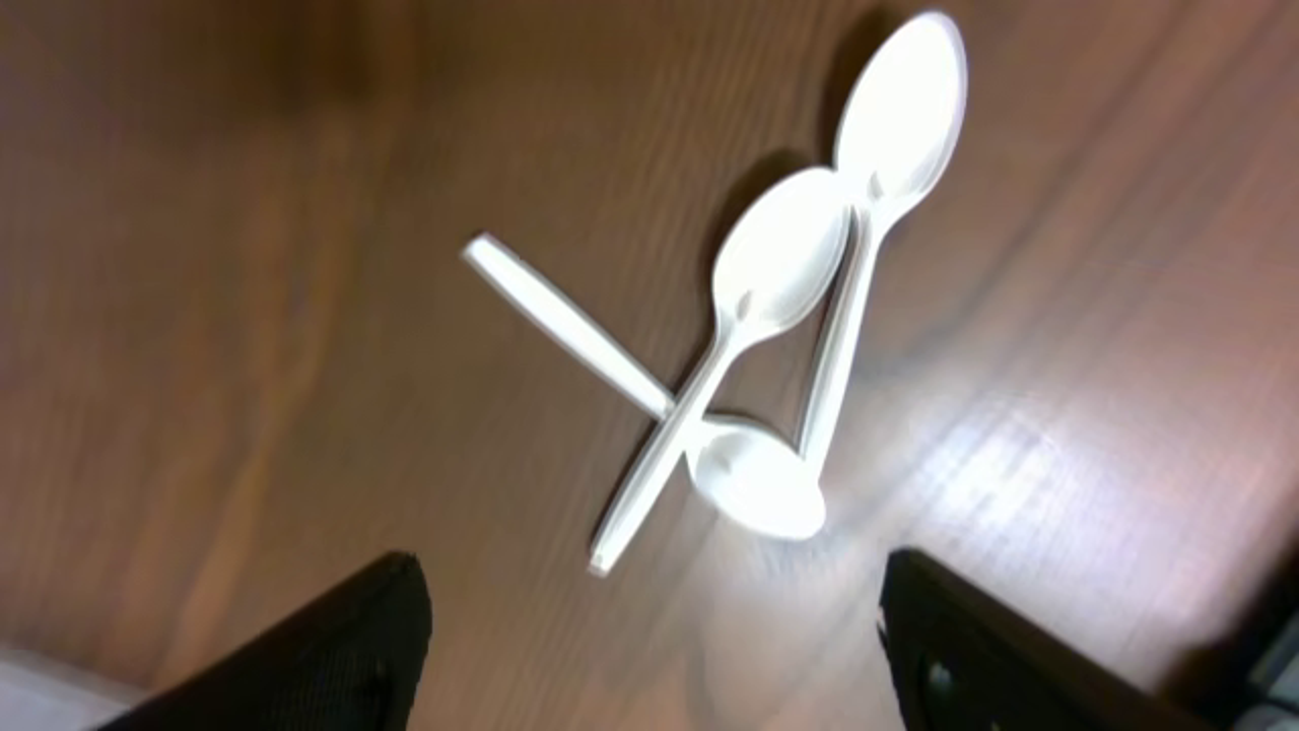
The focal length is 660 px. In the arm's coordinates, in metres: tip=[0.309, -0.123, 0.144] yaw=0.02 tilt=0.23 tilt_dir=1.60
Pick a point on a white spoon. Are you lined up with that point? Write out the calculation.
White spoon: pixel (756, 480)
Spot straight below the gripper: (646, 371)
Error right in the image ~ 0.043 m
Error up in the image ~ -0.044 m
Image right, in the arm's axes = (cos(yaw), sin(yaw)) = (cos(0.02), sin(0.02)) = (1.000, 0.020)
Image up, in the arm's axes = (-sin(yaw), cos(yaw)) = (-0.020, 1.000)
Move = error right * image right + error up * image up = 0.043 * (1.000, 0.020) + (-0.044) * (-0.020, 1.000) = (0.044, -0.043) m
Goal = tip + move = (0.309, -0.123) + (0.044, -0.043) = (0.353, -0.166) m
Length of the move = sqrt(0.044**2 + (-0.043)**2) = 0.062 m
Lined up (within 0.02 m)? 0.062 >= 0.02, so no
